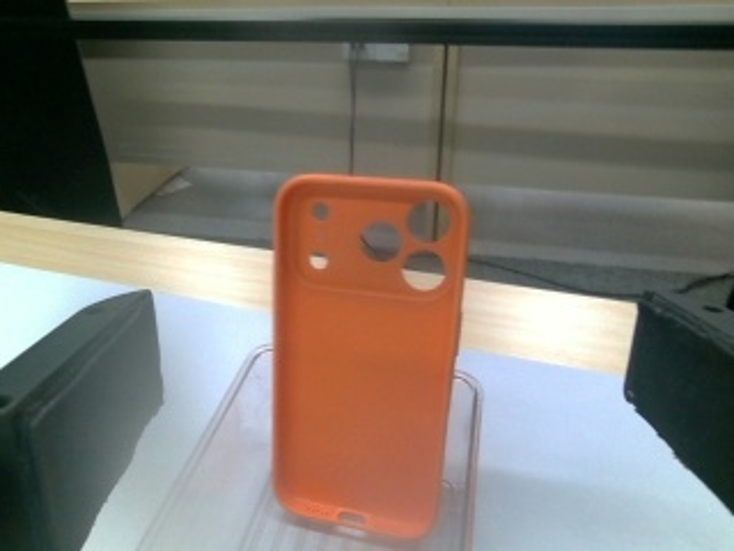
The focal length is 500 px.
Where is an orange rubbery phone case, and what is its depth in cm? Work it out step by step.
Location: (368, 315)
Edge pixels: (276, 351), (453, 362)
Size in pixels = sqrt((453 - 276)**2 + (362 - 351)**2) = 177 px
Actual size ~ 7.5 cm
Depth = focal length * actual size / size in pixels = 500 * 7.5 / 177 = 21.2 cm
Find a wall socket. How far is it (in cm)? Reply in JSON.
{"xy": [384, 56], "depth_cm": 126.0}
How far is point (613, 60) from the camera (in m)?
1.141
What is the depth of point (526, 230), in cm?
157.4
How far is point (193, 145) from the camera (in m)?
1.561
